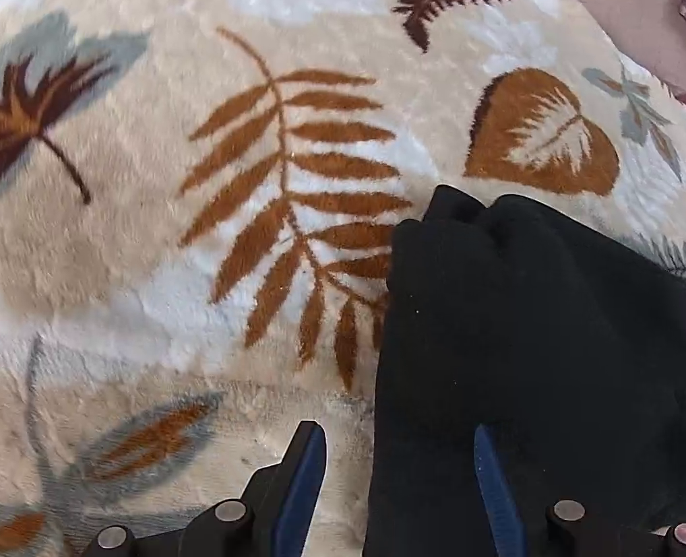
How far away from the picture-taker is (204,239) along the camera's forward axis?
0.15 meters

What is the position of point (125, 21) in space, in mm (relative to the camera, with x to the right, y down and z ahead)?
(-110, -128, 155)

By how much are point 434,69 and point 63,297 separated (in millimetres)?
213

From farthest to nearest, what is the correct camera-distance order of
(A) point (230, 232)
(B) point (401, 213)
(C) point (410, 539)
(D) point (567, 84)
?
(D) point (567, 84) > (B) point (401, 213) > (A) point (230, 232) > (C) point (410, 539)

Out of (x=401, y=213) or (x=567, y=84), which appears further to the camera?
(x=567, y=84)

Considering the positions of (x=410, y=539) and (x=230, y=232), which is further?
(x=230, y=232)

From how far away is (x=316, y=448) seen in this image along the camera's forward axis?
0.10m

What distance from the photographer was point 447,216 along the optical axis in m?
0.18

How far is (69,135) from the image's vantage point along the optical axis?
13.8cm

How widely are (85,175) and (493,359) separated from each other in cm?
17.4

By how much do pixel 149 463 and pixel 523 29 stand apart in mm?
364

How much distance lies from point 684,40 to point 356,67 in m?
0.43

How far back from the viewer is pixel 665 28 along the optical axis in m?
0.30

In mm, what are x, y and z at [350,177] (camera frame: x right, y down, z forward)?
(2, -44, 178)

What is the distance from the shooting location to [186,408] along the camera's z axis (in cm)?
13.3

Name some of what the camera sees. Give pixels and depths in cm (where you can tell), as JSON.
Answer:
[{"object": "cream leaf-print blanket", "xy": [150, 287], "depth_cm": 13.9}, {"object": "black pants", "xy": [527, 368]}]

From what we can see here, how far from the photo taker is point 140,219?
143mm

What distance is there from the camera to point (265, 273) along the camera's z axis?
15.6 centimetres
